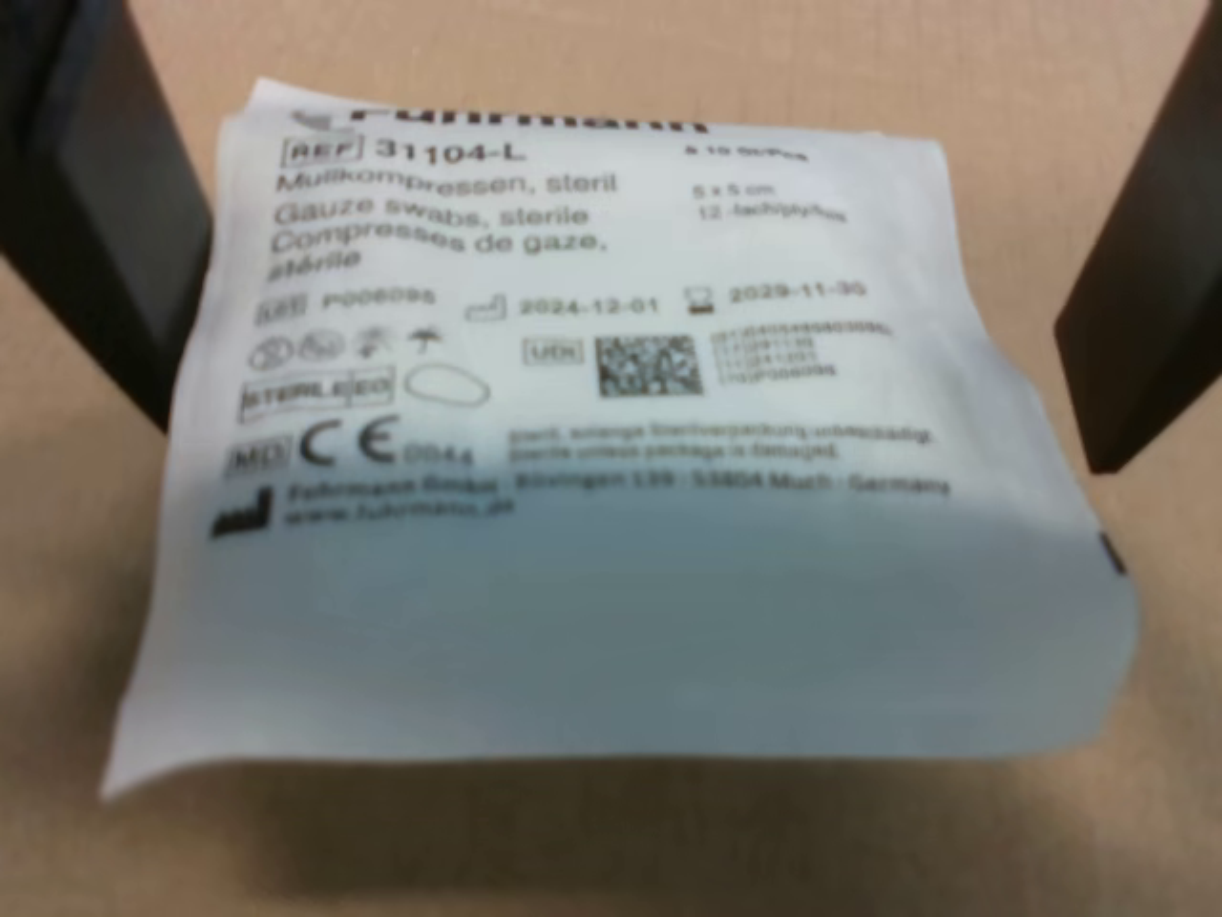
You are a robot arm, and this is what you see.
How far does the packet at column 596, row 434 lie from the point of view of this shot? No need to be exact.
9 centimetres

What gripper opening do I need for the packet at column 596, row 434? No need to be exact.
7 centimetres

